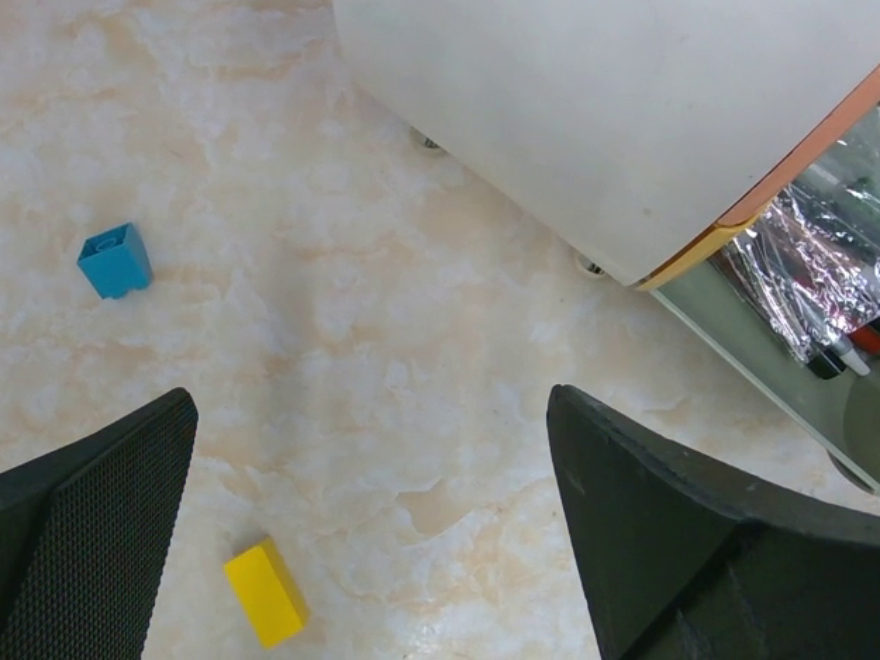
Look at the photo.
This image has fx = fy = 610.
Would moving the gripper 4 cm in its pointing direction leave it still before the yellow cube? No
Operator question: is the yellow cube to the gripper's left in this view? Yes
